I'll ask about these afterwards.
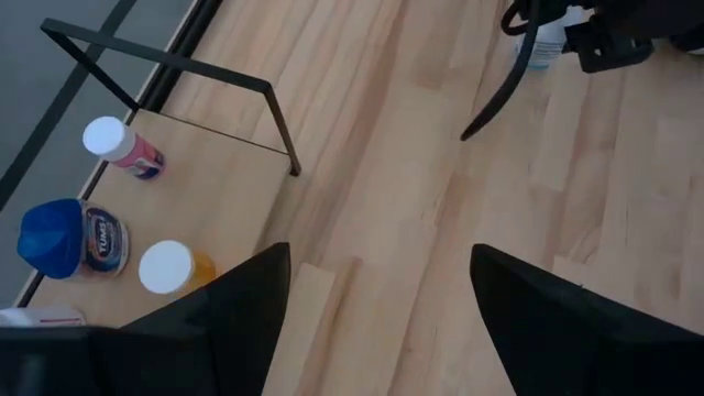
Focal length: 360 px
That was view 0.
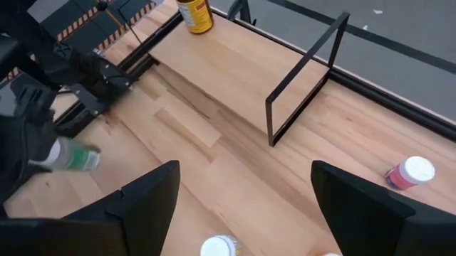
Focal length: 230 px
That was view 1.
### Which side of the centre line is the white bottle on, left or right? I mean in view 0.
left

